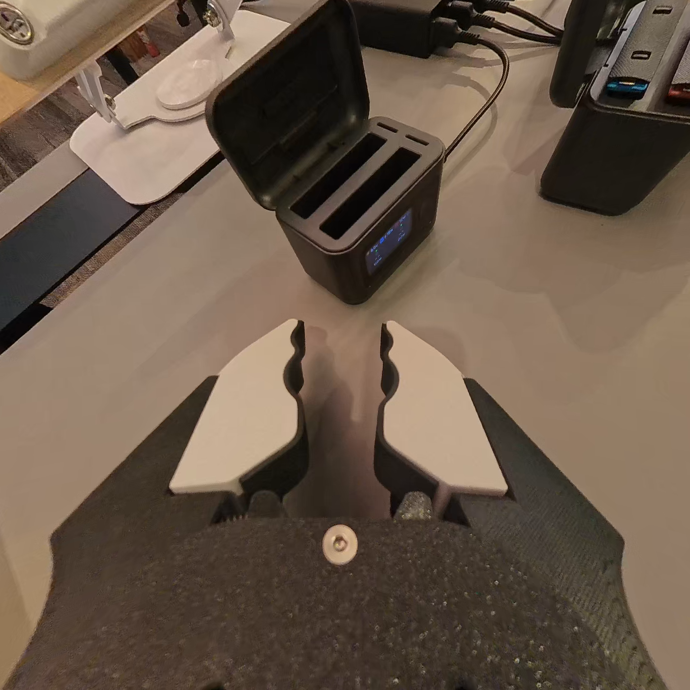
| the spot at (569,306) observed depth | 14 cm. |
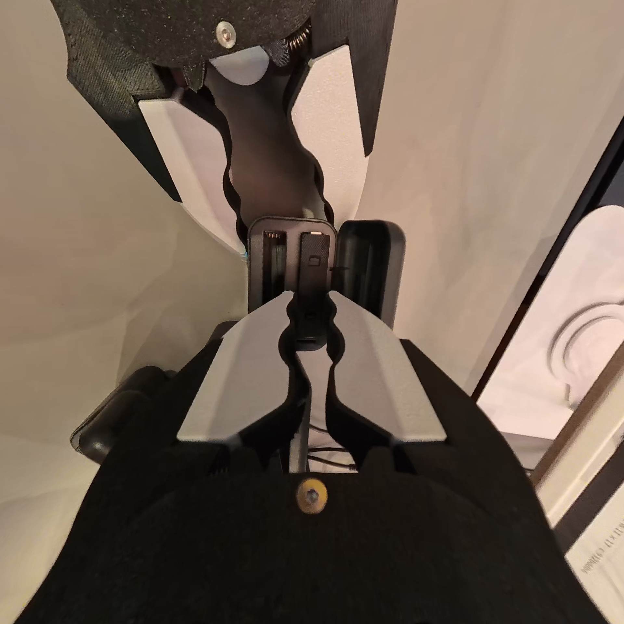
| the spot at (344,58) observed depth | 9 cm. |
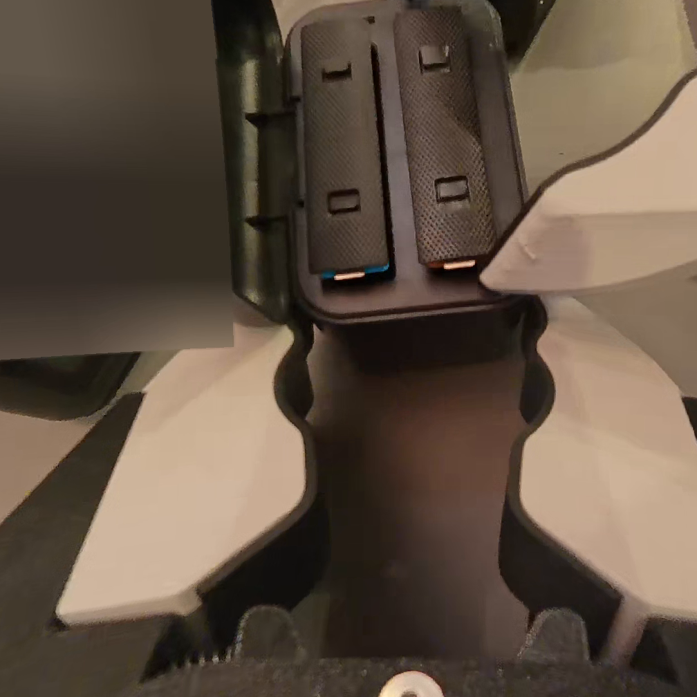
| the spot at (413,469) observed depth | 14 cm. |
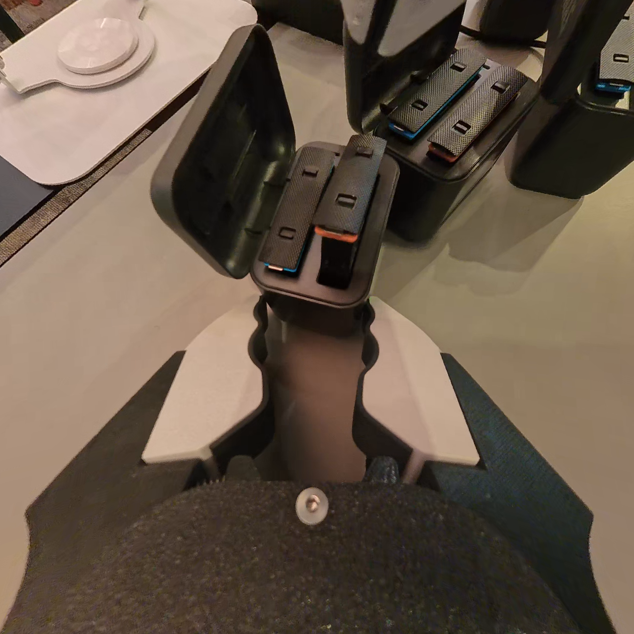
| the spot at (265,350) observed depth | 11 cm. |
